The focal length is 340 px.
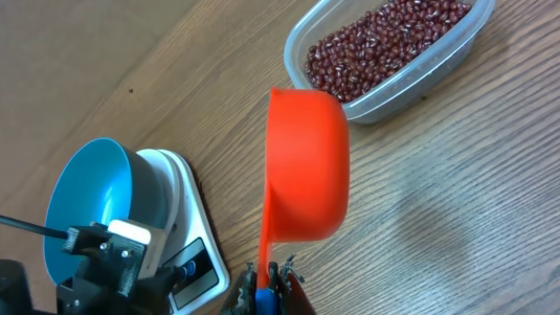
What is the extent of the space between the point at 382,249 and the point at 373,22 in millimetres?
204

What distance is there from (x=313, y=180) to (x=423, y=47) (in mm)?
235

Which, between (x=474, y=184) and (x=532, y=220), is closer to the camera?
(x=532, y=220)

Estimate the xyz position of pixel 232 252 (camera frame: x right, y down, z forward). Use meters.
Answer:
(-0.052, 0.105, 0.372)

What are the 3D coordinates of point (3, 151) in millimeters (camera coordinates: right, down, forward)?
(-529, -12, 639)

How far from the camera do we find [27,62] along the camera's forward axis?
1.725ft

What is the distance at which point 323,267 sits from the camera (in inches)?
12.32

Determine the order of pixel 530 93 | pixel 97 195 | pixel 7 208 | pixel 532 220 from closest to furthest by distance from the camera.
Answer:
pixel 532 220, pixel 530 93, pixel 97 195, pixel 7 208

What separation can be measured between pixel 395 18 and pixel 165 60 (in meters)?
0.377

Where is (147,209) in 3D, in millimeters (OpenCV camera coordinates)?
(-137, 54, 348)

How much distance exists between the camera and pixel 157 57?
0.565 meters

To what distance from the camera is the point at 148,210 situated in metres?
0.348

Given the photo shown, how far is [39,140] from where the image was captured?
0.651 metres

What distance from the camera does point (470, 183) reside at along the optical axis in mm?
270

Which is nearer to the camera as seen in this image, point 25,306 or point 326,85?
point 25,306

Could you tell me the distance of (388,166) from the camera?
1.011ft

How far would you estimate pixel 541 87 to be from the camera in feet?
0.863

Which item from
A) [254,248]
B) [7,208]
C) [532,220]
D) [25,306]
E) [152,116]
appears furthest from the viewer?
[7,208]

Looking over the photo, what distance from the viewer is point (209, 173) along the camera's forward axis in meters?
0.423

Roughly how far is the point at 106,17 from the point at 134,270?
42.8 cm

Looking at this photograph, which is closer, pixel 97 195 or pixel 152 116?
pixel 97 195

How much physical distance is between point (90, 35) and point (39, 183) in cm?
33.7

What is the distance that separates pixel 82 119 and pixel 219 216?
42.1 cm
